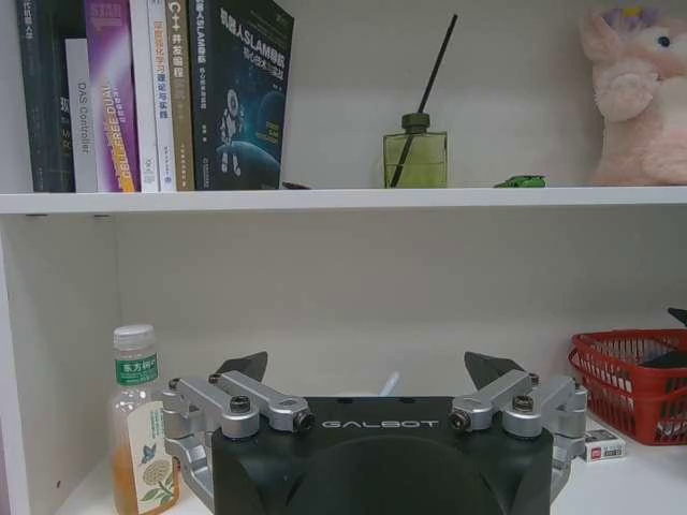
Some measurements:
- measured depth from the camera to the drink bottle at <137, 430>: 43.6 cm.
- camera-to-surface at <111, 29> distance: 43.3 cm.
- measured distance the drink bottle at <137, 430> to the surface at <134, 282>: 27.4 cm.
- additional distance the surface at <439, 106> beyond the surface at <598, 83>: 11.4 cm.
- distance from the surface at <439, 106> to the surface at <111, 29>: 44.8 cm.
